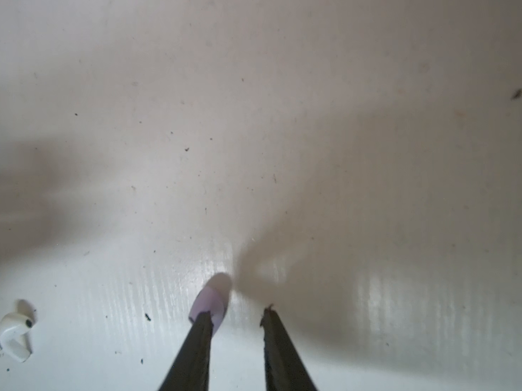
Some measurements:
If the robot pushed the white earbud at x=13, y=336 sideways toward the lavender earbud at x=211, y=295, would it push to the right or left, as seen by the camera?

Right

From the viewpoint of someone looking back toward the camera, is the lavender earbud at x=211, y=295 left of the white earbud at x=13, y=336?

Yes

